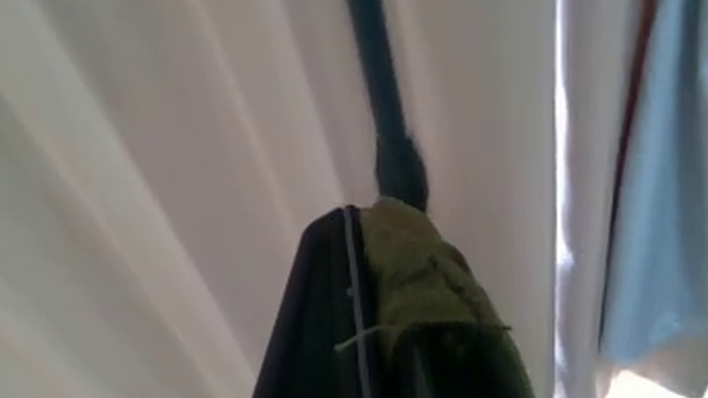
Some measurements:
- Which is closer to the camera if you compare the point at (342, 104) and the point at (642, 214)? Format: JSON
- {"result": "point at (342, 104)"}
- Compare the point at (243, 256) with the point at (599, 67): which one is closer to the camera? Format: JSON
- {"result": "point at (599, 67)"}
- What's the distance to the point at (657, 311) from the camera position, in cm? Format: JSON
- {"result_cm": 89.2}
